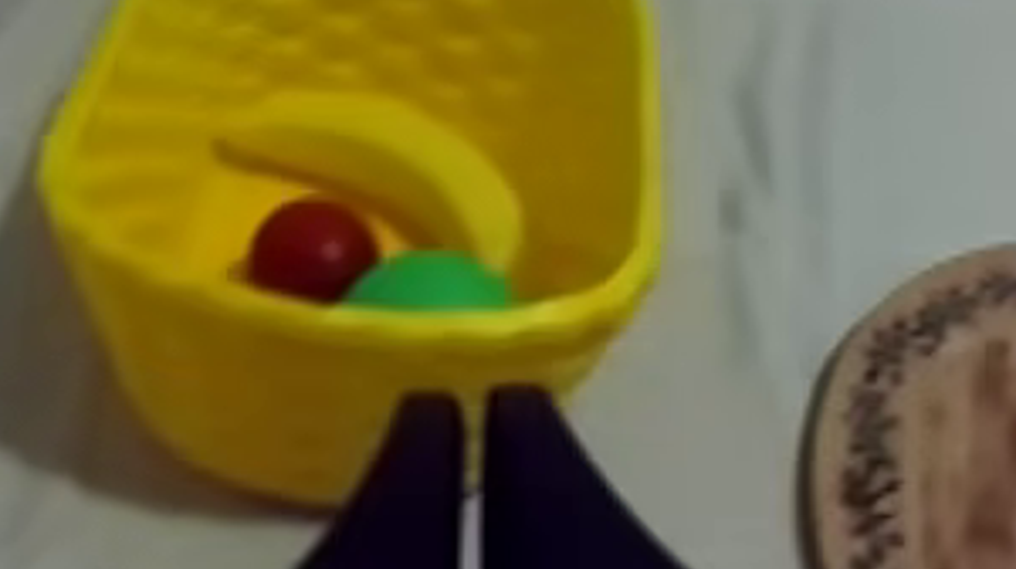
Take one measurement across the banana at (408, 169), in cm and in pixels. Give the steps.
Real span ≈ 12.4 cm
Edges: (257, 106), (519, 216)
Span in pixels = sqrt((519 - 257)^2 + (216 - 106)^2) = 284 px
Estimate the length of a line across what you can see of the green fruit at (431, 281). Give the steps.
Real span ≈ 4.9 cm
Edges: (360, 281), (502, 281)
Span in pixels = 502 - 360 = 142 px
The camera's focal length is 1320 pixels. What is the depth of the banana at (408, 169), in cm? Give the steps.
Depth = focal length * real span / span in pixels = 1320 * 12.4 / 284 = 57.6 cm
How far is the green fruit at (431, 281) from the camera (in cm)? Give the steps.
Depth = focal length * real span / span in pixels = 1320 * 4.9 / 142 = 45.5 cm
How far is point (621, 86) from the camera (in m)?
0.48
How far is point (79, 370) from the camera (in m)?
0.47
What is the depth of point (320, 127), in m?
0.56
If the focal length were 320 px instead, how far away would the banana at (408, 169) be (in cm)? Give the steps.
Depth = focal length * real span / span in pixels = 320 * 12.4 / 284 = 14.0 cm
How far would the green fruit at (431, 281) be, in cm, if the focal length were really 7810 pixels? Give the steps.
Depth = focal length * real span / span in pixels = 7810 * 4.9 / 142 = 269.5 cm
